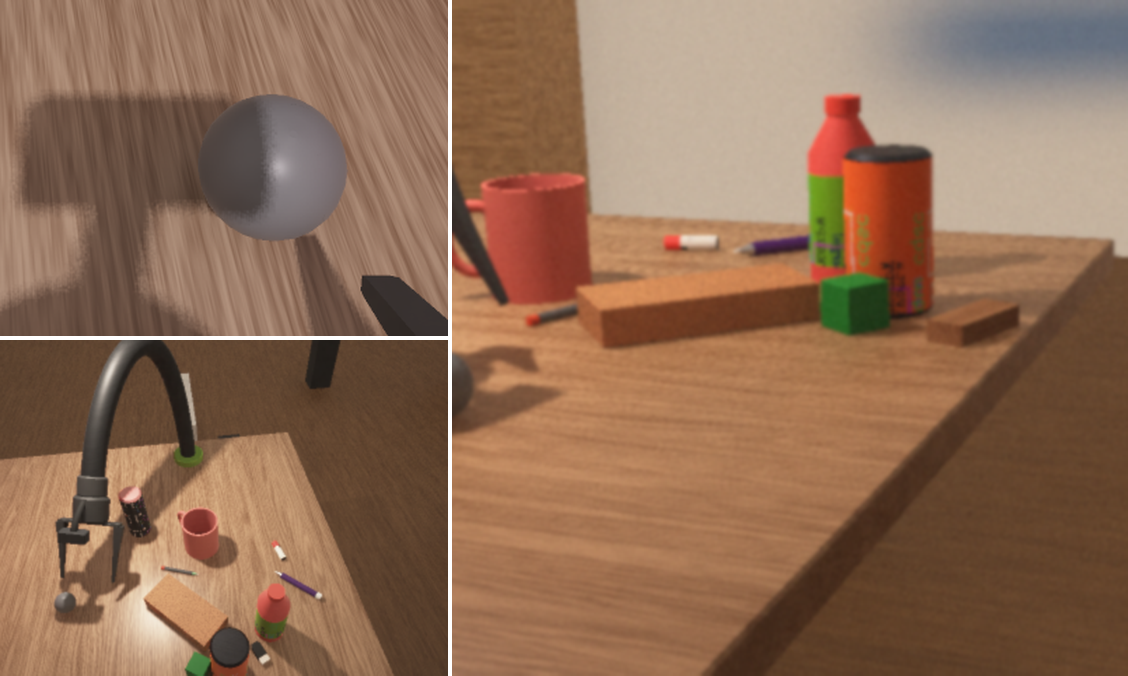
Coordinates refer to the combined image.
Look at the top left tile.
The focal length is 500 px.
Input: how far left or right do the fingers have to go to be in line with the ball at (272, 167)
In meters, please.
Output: It comes to 0.038 meters right.
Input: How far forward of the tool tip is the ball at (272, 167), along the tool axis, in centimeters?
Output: That'd be 3.0 centimeters.
